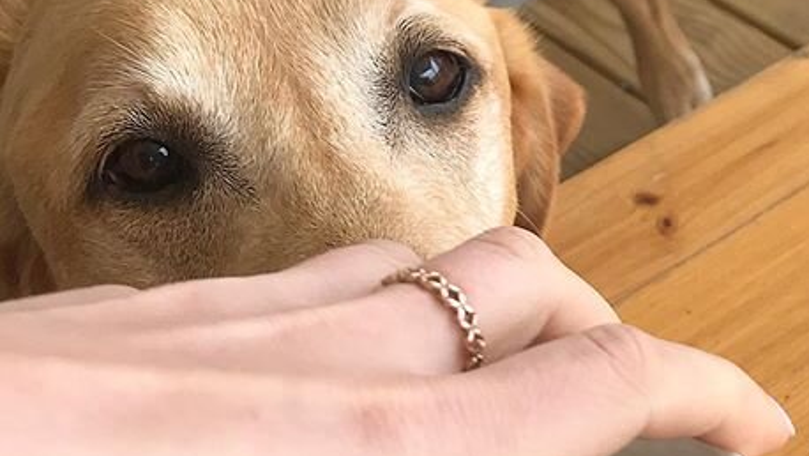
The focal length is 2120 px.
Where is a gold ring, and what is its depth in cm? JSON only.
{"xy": [449, 303], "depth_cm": 39.6}
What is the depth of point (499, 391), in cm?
36.9
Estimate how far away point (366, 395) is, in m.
0.365
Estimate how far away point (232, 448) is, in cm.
35.3
